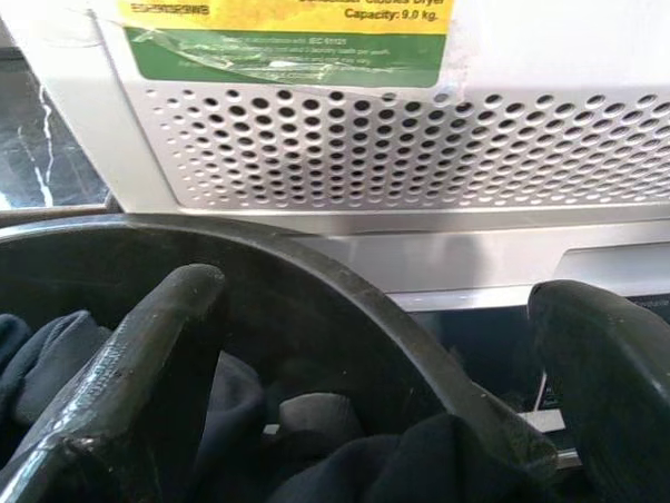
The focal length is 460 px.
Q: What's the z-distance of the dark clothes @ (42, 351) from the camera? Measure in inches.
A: 5.7 in
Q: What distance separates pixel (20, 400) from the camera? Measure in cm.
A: 13.2 cm
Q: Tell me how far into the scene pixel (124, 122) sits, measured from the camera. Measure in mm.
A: 149 mm
